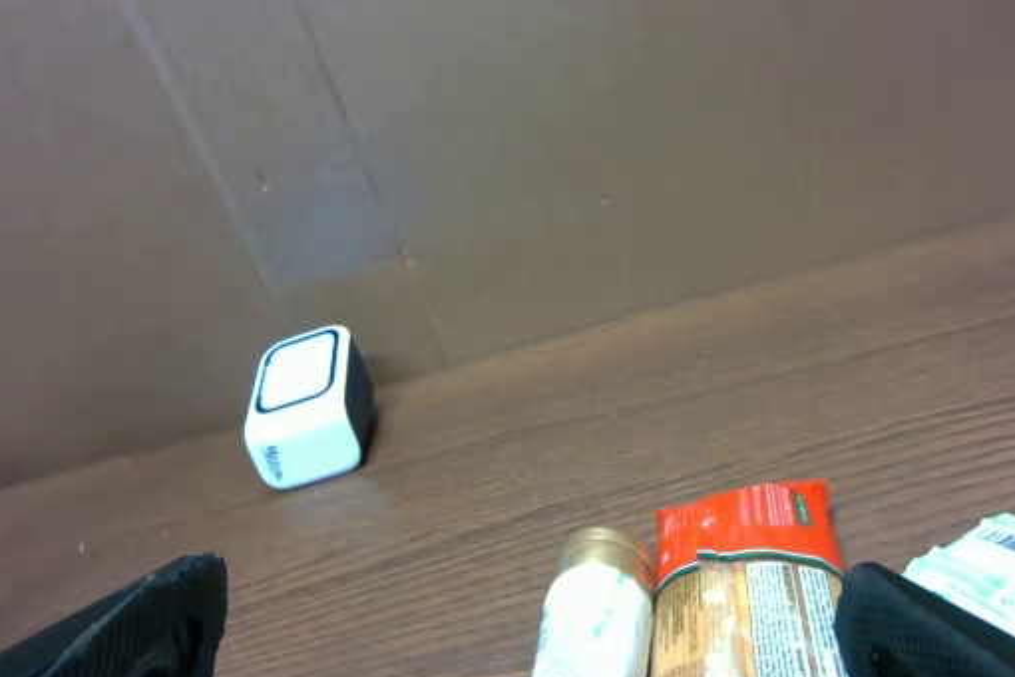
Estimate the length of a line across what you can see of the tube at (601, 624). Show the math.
Real size ≈ 4.5 cm
Edges: (544, 619), (651, 630)
Size in pixels = sqrt((651 - 544)^2 + (630 - 619)^2) = 108 px
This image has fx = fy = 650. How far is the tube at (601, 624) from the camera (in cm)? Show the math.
Distance from the camera = focal length * real size / size in pixels = 650 * 4.5 / 108 = 27.1 cm
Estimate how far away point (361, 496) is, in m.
0.496
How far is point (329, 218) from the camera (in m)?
0.612
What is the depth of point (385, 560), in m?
0.419
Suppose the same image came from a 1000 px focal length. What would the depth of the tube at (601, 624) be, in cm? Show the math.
Distance from the camera = focal length * real size / size in pixels = 1000 * 4.5 / 108 = 41.7 cm
